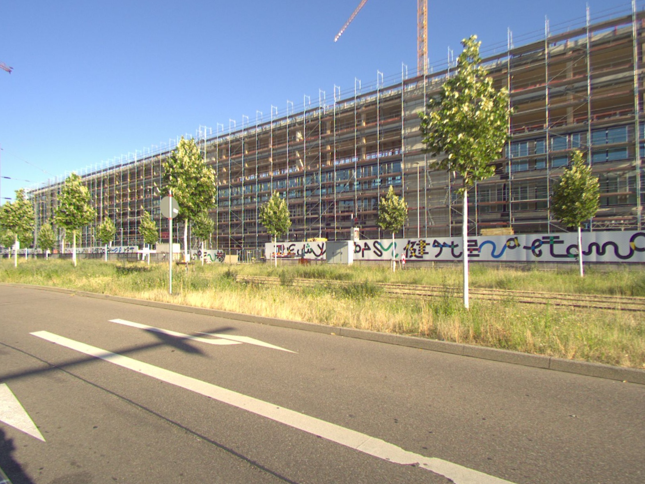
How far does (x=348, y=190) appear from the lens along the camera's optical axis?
5256cm

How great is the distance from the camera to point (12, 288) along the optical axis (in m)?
15.6

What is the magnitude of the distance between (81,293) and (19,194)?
1974 centimetres

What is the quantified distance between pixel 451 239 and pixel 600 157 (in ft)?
46.9

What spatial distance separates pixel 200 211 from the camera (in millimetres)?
15214

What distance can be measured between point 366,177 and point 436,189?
10.0 m

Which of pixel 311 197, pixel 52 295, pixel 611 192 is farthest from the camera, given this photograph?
pixel 311 197

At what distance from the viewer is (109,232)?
50.4m

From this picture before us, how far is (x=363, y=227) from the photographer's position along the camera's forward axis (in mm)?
51356

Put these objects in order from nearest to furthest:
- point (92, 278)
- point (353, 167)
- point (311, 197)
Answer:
point (92, 278)
point (353, 167)
point (311, 197)

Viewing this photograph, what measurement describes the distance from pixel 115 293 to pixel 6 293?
17.1ft

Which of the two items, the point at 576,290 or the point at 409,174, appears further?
the point at 409,174

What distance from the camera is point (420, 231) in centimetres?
4701

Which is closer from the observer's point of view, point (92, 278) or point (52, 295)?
point (52, 295)

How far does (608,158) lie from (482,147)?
118ft

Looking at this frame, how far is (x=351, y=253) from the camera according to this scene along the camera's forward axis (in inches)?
1223

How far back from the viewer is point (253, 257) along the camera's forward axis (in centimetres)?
6364

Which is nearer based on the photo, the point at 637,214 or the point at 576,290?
the point at 576,290

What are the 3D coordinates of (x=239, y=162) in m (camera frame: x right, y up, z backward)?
(-13.37, 12.49, -65.33)

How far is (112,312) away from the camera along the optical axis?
372 inches

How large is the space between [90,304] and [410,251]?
1288 inches

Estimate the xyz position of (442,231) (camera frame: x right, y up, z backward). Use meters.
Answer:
(12.99, 1.08, -45.56)

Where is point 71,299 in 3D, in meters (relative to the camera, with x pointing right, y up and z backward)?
(-7.67, -1.71, -12.00)
